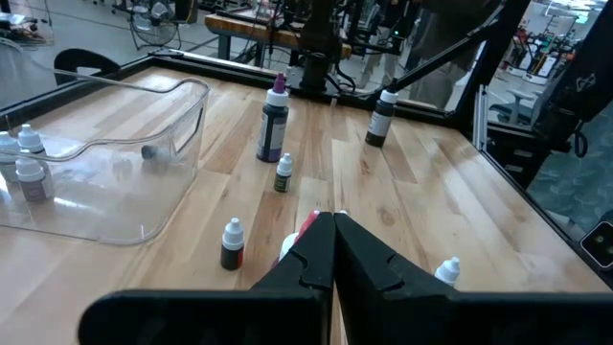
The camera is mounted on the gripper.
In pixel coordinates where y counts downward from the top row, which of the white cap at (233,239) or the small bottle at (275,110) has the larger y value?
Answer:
The white cap
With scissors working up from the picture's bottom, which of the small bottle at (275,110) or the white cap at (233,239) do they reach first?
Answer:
The white cap
